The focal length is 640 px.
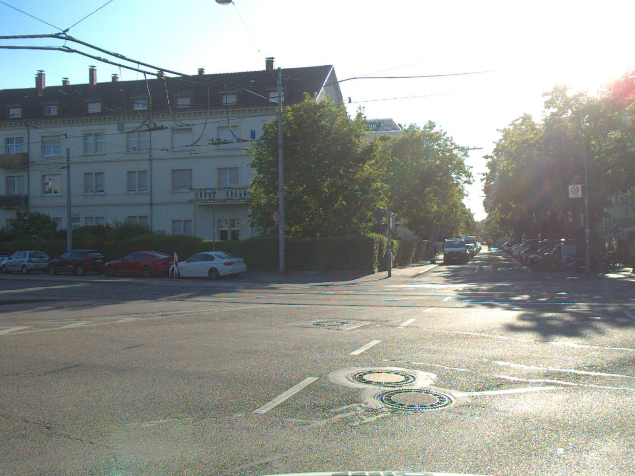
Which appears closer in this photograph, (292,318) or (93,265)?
(292,318)

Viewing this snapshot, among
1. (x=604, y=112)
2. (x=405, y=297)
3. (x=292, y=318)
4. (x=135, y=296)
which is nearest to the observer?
(x=292, y=318)

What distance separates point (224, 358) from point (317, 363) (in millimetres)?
1217

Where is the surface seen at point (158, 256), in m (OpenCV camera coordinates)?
(-8.99, 1.02, 36.70)

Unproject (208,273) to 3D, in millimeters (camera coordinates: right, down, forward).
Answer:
(-5644, 1767, 33637)

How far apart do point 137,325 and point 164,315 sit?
1.98 m

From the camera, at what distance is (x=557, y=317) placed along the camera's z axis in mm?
12535

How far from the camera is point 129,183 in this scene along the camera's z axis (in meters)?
59.7

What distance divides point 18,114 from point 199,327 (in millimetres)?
59044

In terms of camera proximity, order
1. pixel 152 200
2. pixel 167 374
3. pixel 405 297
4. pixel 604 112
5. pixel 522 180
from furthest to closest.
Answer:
pixel 152 200
pixel 522 180
pixel 604 112
pixel 405 297
pixel 167 374

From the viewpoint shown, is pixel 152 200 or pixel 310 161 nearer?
pixel 310 161

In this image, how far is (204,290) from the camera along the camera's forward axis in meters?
23.5

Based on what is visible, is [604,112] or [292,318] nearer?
[292,318]

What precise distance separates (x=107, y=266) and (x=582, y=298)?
94.4 feet

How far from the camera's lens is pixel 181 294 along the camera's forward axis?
21589mm

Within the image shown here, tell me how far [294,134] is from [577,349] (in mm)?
30625

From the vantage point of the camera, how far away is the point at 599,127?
34.2 m

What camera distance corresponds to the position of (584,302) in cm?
1585

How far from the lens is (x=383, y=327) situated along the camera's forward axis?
1153cm

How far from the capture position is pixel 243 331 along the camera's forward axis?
36.0ft

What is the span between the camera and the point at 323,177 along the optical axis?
125ft

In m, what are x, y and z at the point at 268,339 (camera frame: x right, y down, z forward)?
(-0.75, 1.49, 9.91)

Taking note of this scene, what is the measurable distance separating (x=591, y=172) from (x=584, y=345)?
25.9 meters
